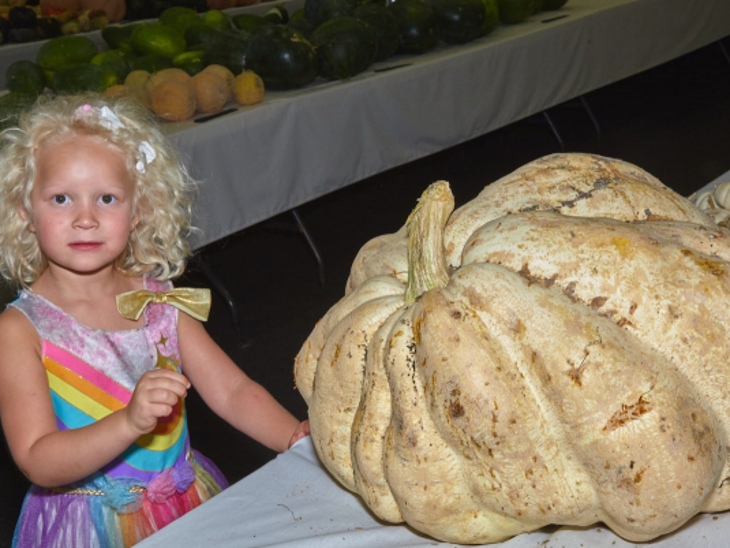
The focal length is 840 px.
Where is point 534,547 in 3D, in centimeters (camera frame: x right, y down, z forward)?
(21, 34, 106)

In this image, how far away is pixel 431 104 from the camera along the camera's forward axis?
3.96 meters

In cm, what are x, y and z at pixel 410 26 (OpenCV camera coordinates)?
(20, -112, 388)

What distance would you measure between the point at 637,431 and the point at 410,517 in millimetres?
301

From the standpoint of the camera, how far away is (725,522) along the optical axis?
106 centimetres

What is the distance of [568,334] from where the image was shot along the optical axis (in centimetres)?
94

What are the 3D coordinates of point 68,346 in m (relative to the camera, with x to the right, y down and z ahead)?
(-0.52, 0.13, 1.47)

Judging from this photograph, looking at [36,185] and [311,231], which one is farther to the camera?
[311,231]

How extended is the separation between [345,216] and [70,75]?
185 centimetres

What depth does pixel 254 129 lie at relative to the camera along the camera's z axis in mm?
3256

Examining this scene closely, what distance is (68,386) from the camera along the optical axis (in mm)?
1481

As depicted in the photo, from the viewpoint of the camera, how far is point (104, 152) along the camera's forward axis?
144 centimetres

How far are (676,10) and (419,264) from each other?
15.7ft

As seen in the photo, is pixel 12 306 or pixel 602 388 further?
pixel 12 306

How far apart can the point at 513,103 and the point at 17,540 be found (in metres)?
3.54

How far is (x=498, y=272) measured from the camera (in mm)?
986

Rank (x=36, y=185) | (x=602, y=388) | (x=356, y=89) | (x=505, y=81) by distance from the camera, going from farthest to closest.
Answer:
(x=505, y=81) → (x=356, y=89) → (x=36, y=185) → (x=602, y=388)

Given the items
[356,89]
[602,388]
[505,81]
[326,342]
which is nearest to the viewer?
[602,388]

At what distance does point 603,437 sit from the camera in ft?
3.02

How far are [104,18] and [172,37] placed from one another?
1254mm

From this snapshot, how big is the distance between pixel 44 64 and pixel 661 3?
3.50 m

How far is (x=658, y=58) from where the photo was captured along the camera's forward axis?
5305 mm

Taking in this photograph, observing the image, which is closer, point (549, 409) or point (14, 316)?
point (549, 409)
